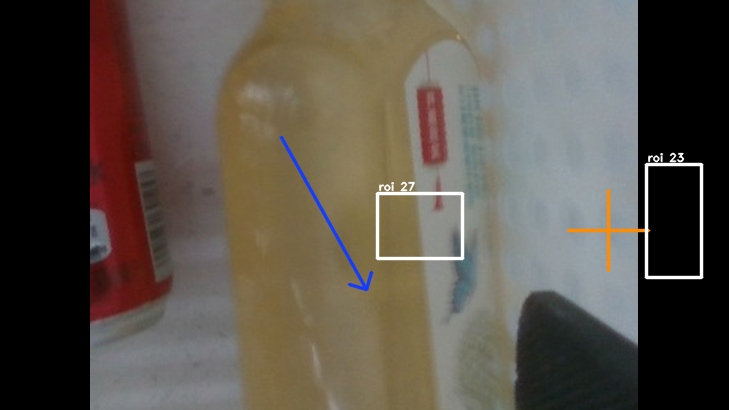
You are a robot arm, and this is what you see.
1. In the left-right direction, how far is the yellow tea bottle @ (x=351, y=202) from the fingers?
1.4 cm to the right
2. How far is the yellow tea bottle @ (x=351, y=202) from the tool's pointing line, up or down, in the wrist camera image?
0.8 cm up
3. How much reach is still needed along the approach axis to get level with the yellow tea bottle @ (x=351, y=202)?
4.6 cm
